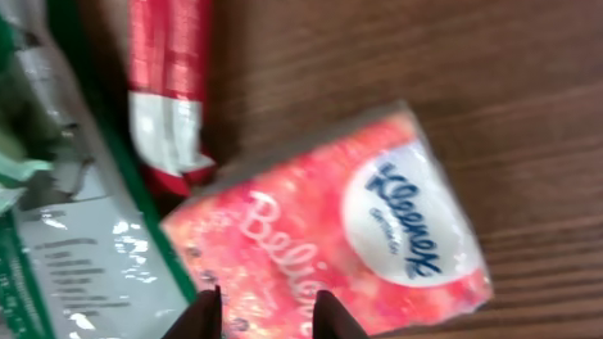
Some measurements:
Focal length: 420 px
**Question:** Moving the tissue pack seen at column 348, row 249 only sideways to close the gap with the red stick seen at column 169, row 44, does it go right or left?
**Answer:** left

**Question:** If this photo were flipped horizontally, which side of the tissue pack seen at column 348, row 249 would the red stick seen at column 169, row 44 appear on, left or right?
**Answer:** right

